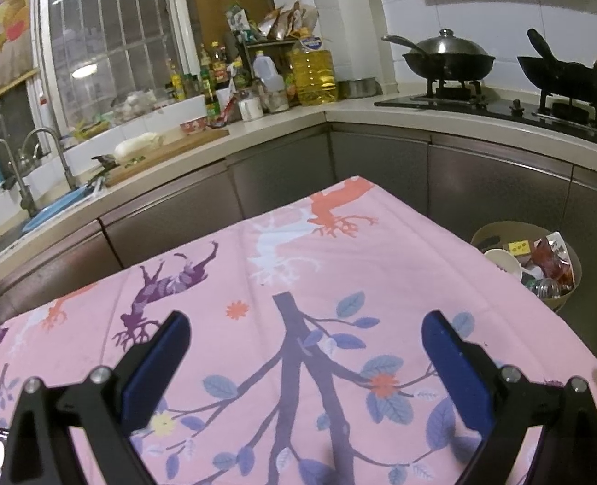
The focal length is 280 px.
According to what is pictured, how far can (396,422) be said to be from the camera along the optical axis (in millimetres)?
201

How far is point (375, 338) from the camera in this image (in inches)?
10.98

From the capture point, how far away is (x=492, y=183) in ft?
1.76

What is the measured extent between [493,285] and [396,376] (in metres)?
0.17

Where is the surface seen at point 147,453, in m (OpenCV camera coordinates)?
(-0.155, 0.215, 0.198)

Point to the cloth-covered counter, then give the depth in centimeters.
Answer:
(301, 270), 39.4 centimeters

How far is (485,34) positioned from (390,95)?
0.52 m

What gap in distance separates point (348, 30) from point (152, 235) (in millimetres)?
1205

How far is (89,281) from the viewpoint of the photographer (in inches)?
23.05

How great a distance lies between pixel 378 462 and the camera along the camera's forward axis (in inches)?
6.91

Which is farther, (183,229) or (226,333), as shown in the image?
(183,229)

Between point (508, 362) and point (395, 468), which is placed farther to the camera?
point (508, 362)

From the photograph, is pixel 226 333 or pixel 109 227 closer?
pixel 226 333

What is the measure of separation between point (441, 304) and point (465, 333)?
47 mm

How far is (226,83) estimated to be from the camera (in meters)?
1.12

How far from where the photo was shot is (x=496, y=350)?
0.22 metres

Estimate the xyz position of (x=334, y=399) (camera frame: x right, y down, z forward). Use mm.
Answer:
(32, 145, 232)

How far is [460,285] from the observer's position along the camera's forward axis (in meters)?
0.30
